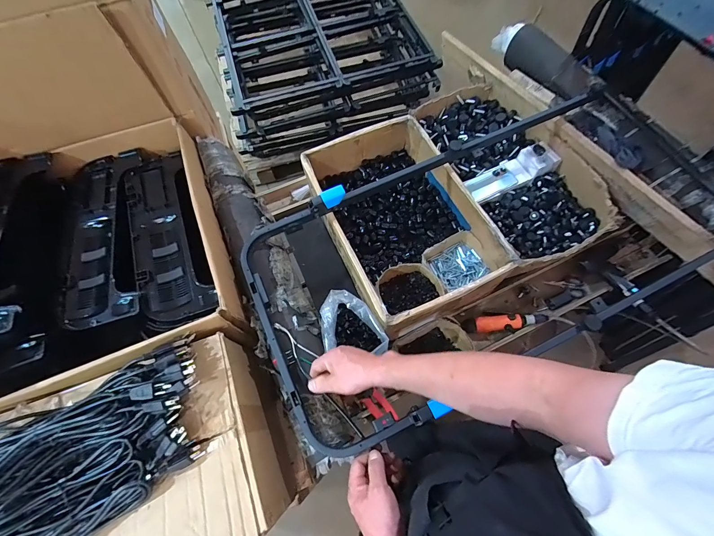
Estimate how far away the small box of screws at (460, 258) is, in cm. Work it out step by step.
Opposite edges: (428, 269), (478, 242)
Actual size ≈ 15.1 cm
Size in pixels = √((478 - 428)² + (269 - 242)²) = 57 px
Focal length ≈ 320 px
Distance from the camera = focal length · actual size / size in pixels = 320 · 15.1 / 57 = 84.8 cm
